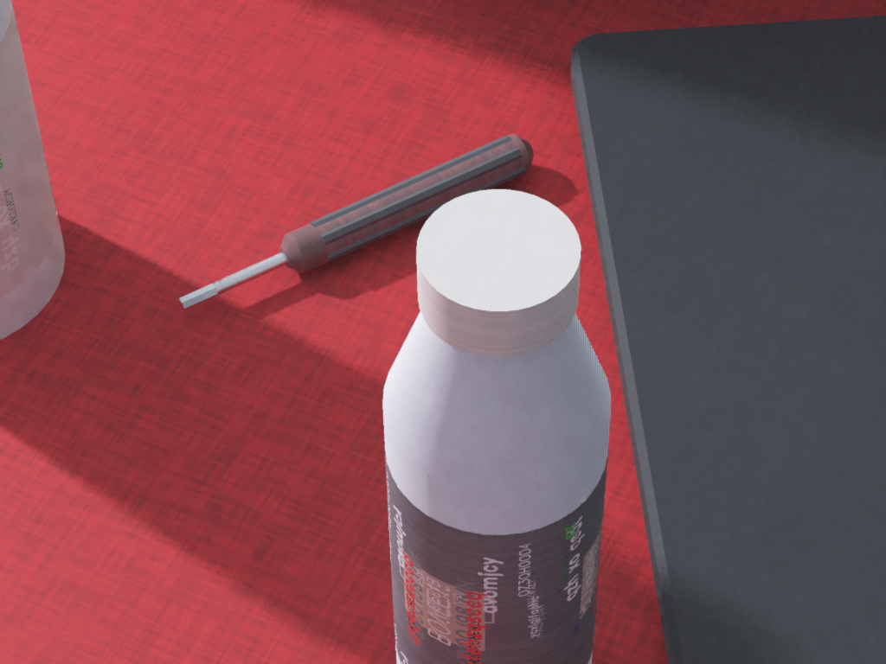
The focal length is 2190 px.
Query: which is deeper the bottle located at (496, 443) or the screwdriver located at (384, 213)
Result: screwdriver
Query: Distance from camera to the point at (409, 51) minus distance to the point at (668, 324): what is it? (Unit: centimeters)
Result: 8.4
Query: Distance of the point at (382, 88) from camera < 100 cm?
Result: Yep
Query: Okay, the point at (498, 205) versus the point at (407, 324): which one's closer to the camera?
Result: point at (498, 205)
Query: What distance is there between the point at (407, 324) and the screwdriver located at (384, 213)? (Unit: centimeters)
Result: 3.3
Query: the point at (632, 207) vs the point at (573, 549), which is further away
Result: point at (632, 207)
